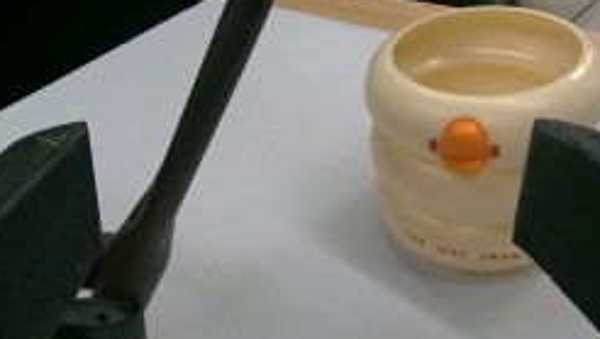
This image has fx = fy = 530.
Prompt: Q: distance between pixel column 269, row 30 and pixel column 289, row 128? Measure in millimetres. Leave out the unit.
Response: 166

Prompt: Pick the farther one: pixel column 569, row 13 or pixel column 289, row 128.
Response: pixel column 569, row 13

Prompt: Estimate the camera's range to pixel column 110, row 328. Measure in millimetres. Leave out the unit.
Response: 151

